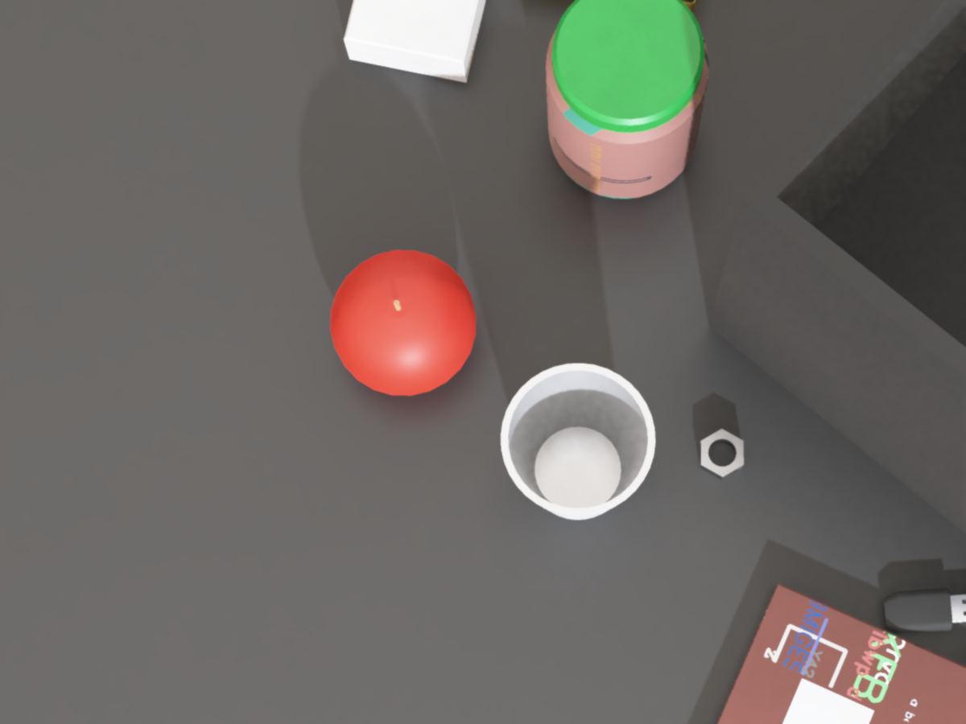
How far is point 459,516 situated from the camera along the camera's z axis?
1040 millimetres

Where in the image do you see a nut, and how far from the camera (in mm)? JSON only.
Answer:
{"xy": [725, 439], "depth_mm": 1032}

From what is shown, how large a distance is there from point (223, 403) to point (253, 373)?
0.020m

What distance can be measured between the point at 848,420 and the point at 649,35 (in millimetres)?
195

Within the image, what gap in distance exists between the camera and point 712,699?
1019mm

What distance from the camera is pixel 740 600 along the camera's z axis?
40.45 inches

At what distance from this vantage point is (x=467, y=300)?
1.016 metres

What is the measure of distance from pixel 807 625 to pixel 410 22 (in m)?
0.332

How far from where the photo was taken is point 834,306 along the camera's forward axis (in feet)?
2.851

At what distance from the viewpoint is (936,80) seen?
3.433ft

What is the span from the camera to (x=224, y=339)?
1.061 metres

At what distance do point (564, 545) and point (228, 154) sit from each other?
0.808 feet

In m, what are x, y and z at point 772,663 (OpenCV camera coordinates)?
(0.129, 0.134, 1.009)

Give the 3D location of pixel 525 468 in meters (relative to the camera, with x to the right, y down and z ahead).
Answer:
(0.019, 0.047, 1.002)

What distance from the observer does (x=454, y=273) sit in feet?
3.350

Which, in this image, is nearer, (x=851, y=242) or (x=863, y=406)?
(x=863, y=406)
